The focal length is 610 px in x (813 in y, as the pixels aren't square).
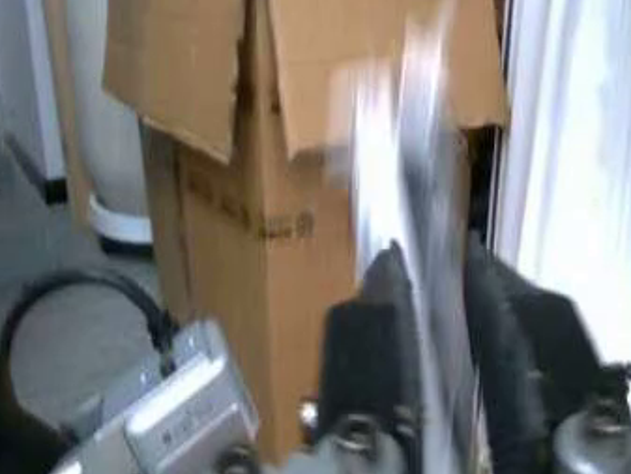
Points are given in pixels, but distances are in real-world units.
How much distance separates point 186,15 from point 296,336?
335mm

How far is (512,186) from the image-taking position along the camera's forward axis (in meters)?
0.766

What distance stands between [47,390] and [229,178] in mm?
551

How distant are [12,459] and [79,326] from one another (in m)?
1.137

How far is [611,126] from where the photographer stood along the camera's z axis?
2.252ft

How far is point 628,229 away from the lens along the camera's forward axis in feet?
2.274

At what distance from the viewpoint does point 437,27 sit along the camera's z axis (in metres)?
0.768

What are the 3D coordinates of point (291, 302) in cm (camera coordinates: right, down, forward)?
(-3.0, 6.4, 78.4)

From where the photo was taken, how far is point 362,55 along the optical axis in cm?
71.4

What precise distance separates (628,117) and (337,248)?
1.223ft

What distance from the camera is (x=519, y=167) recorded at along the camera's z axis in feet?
2.463

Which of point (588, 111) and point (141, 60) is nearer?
point (588, 111)

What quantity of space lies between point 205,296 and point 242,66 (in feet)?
1.042

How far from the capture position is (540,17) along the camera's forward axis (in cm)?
71.4

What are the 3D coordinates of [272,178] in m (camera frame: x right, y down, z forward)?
(-0.050, -0.051, 0.732)

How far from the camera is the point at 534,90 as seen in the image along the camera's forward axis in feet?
2.360

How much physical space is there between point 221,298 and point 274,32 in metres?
0.330

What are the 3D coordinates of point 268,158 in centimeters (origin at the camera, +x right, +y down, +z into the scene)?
(-5.4, -6.8, 72.3)

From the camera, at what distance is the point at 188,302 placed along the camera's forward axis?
1.002 metres

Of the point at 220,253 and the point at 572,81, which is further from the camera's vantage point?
the point at 220,253
